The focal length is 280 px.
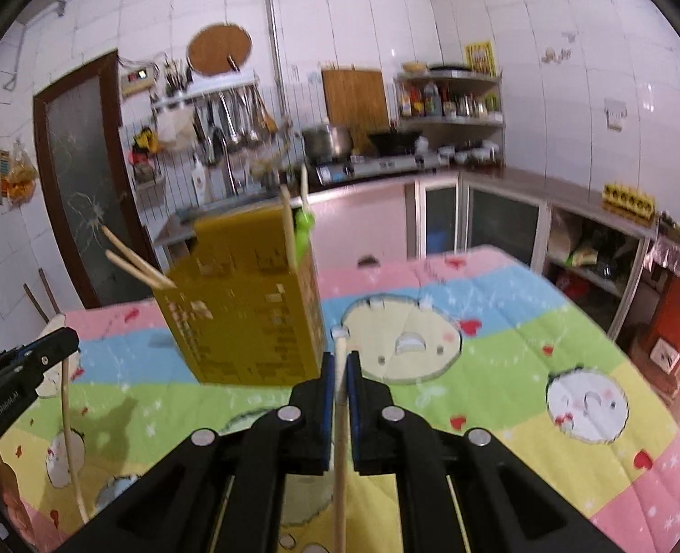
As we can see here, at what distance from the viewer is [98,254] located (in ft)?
4.003

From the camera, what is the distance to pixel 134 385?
27.0 cm

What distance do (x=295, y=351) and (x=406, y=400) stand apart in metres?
0.111

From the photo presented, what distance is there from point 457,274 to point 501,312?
0.349 ft

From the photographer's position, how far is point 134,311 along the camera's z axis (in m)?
0.423

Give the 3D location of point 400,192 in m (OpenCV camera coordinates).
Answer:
(0.300, -0.419, 1.334)

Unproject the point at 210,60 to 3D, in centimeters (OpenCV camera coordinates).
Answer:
(-70.0, -118.7, 107.1)

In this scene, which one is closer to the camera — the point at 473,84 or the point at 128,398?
the point at 128,398

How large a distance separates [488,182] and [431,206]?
337mm

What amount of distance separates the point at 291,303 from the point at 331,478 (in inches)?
5.75

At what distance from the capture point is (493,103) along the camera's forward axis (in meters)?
1.407

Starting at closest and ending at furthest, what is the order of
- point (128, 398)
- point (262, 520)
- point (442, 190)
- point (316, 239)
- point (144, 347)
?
point (262, 520)
point (128, 398)
point (144, 347)
point (316, 239)
point (442, 190)

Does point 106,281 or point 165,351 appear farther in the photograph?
point 106,281

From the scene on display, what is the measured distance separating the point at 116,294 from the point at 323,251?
1.356 metres

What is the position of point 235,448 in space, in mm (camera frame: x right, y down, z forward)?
(-31, 50, 67)

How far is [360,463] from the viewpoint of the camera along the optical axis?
65 mm

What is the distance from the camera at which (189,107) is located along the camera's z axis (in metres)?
1.074

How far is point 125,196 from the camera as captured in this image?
1.182 m

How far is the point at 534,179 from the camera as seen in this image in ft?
3.883

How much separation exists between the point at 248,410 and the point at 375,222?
1.196m

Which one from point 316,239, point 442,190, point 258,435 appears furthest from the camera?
point 442,190

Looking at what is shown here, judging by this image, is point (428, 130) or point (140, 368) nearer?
point (140, 368)

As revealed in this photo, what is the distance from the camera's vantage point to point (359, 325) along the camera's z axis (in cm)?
33.6
